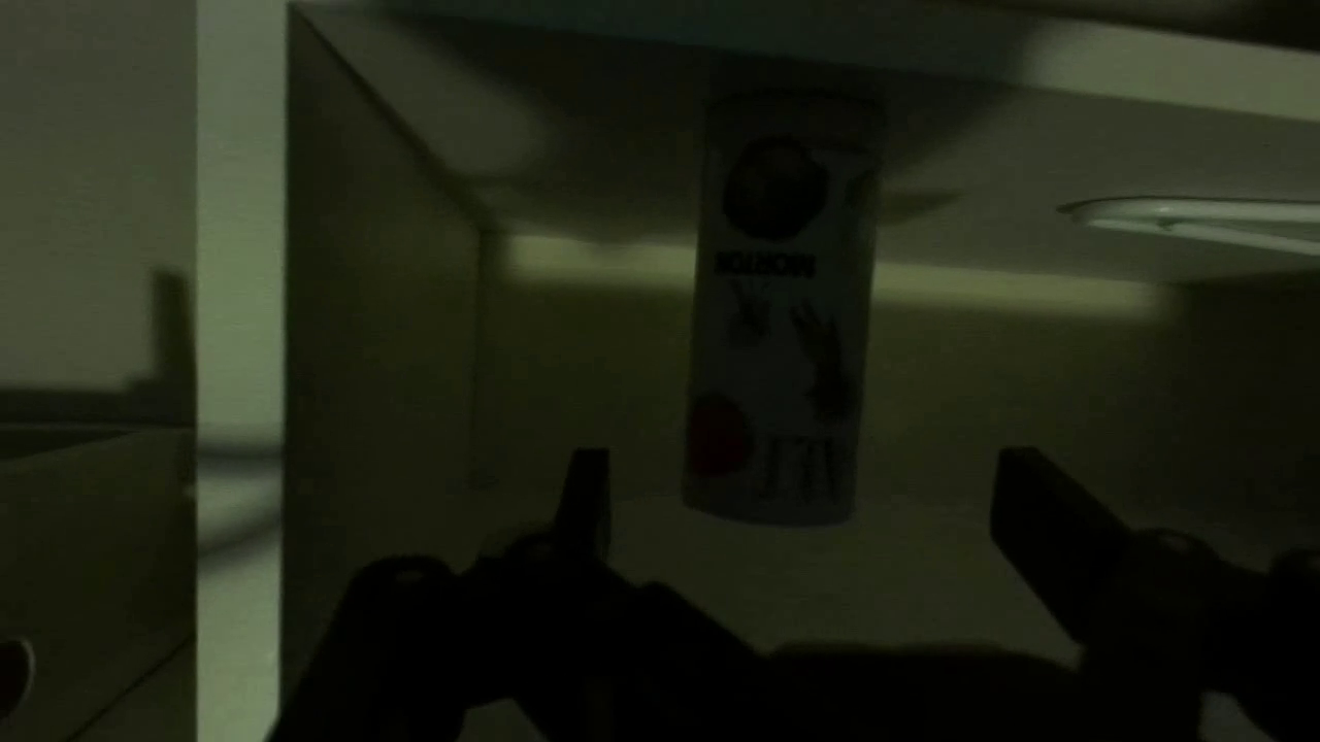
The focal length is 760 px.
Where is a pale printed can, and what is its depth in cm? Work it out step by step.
Pixel: (779, 351)
Opposite edges: (694, 301), (869, 312)
Span in the image = √((869 − 694)² + (312 − 301)²) = 175 px
True span ≈ 3.8 cm
Distance = focal length × true span ÷ span in the image = 760 × 3.8 ÷ 175 = 16.5 cm
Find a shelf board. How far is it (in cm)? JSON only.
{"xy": [1165, 78], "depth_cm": 14.2}
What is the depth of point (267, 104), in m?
0.119
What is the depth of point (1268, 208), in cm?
23.4
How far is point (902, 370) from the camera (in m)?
0.536
